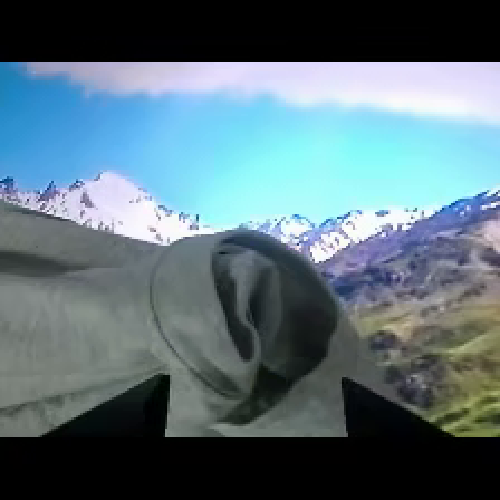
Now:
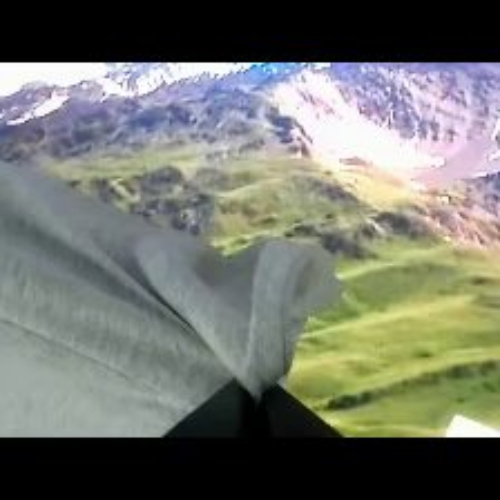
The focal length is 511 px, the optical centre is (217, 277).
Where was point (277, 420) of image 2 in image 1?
on the gripper
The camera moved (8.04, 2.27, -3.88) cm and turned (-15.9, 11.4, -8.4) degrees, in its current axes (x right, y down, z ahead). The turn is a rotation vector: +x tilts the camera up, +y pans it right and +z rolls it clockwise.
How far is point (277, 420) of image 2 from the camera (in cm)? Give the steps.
Match in image 1: it moves with the camera, so can't triangulate
Estimated depth ≈ 12.5 cm
